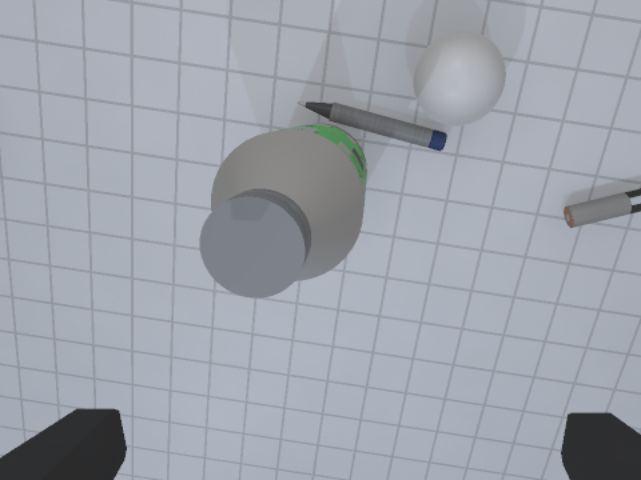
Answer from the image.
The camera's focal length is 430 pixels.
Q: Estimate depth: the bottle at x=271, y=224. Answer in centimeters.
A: 12.1
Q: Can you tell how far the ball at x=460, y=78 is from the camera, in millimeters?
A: 212
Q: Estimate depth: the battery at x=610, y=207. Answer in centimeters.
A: 25.4
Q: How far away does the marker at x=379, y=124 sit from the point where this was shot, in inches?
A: 10.2
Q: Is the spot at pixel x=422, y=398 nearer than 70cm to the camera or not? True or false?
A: True.
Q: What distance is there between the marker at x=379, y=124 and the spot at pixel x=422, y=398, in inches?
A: 8.0
